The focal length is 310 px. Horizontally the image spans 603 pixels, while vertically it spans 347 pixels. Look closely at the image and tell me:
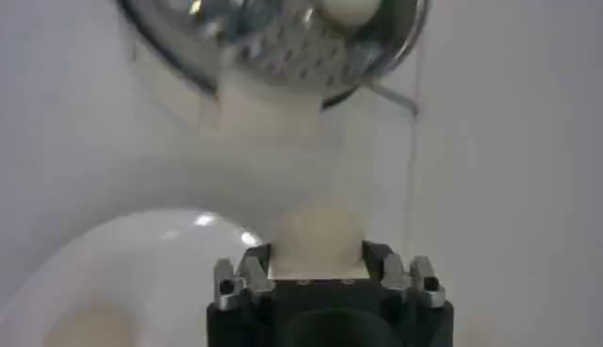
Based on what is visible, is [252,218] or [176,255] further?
[252,218]

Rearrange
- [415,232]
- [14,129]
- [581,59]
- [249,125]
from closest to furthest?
[249,125], [14,129], [581,59], [415,232]

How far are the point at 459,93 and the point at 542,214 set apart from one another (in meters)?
0.232

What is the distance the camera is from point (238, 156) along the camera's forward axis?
0.420 m

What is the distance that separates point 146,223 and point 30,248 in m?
0.110

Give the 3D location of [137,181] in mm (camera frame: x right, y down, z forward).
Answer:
(-197, 4, 360)

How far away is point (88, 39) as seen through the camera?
354 millimetres

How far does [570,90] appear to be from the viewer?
36.5cm

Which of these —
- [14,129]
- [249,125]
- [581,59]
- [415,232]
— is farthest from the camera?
[415,232]

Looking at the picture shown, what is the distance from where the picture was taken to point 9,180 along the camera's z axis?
1.018ft

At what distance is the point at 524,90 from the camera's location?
41.3 centimetres

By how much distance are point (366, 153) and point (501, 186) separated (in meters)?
0.200

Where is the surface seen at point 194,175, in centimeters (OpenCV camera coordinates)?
(-13.9, -0.3, 39.1)

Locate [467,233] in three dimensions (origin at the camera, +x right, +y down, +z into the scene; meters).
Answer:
(0.240, 0.081, 0.446)

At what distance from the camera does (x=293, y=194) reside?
0.450m

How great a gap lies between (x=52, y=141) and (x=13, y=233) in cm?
9.9

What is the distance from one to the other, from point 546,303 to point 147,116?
1.688ft

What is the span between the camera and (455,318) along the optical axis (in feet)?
1.423

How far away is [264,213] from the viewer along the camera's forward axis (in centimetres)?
42.8

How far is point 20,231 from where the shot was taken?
309 mm

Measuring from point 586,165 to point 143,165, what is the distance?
0.506 m

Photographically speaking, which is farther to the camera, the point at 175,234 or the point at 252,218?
the point at 252,218

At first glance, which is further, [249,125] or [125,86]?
[125,86]
